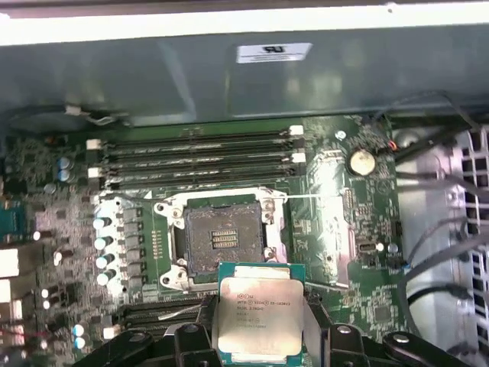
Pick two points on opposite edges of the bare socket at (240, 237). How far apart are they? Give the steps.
Actual span ≈ 8.6 cm
Endpoints: (168, 243), (281, 234)
Span in the image = √((281 - 168)² + (243 - 234)²) = 113 px
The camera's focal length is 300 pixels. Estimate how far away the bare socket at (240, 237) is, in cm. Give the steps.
Distance from the camera = focal length · actual span / span in the image = 300 · 8.6 / 113 = 22.8 cm
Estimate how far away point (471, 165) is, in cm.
24.8
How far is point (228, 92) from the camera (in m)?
0.177
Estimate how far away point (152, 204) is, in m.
0.234
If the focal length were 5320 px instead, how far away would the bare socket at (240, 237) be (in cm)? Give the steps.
Distance from the camera = focal length · actual span / span in the image = 5320 · 8.6 / 113 = 404.9 cm
